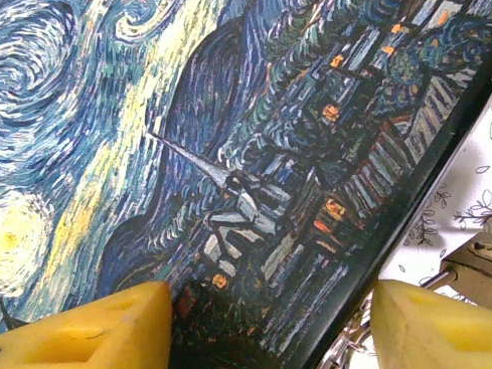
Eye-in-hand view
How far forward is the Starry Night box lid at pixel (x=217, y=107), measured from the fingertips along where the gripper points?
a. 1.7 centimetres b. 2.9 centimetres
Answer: b.
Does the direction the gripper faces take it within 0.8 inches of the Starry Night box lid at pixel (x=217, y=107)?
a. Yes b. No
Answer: b.
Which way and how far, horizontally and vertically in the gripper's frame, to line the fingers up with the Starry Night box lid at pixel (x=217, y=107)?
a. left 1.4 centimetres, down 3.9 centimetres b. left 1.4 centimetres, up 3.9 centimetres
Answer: b.
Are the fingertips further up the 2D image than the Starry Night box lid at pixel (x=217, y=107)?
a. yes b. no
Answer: b.
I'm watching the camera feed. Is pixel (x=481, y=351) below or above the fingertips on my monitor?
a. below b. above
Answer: a.
